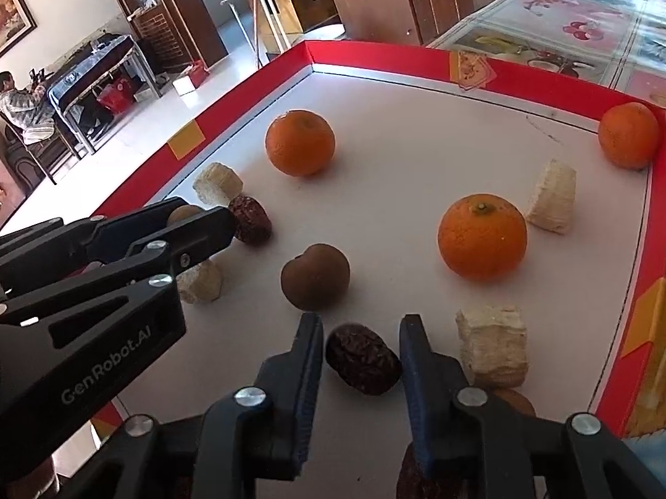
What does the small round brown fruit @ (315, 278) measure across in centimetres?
2.6 centimetres, roughly.

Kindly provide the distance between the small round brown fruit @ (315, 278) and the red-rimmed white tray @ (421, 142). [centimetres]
The distance is about 10.4 centimetres.

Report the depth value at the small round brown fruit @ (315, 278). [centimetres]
I'd say 13.2 centimetres.

